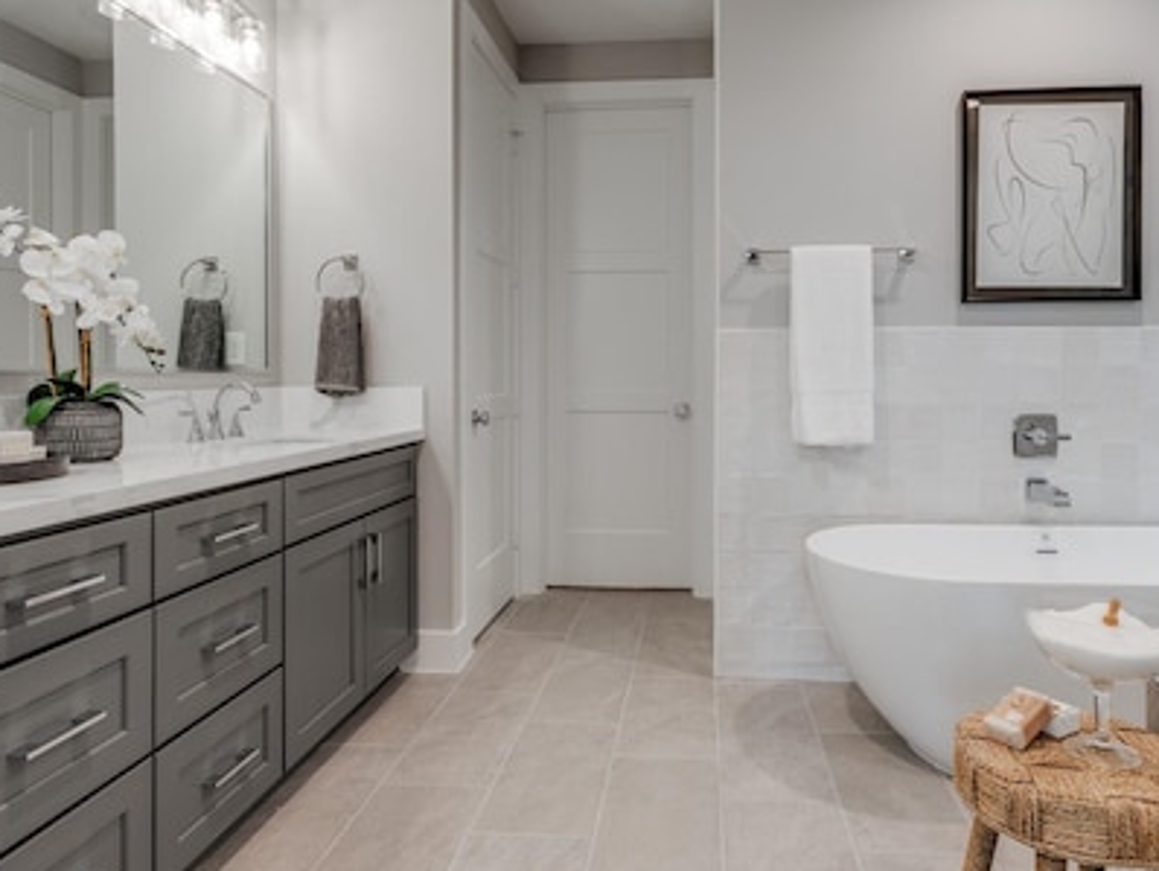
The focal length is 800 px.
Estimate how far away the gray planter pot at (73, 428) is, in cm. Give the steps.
Edge pixels: (34, 432), (123, 432)
Actual size: about 19.7 cm
Apparent size = 123 - 34 = 89 px
Distance = focal length * actual size / apparent size = 800 * 19.7 / 89 = 177.1 cm
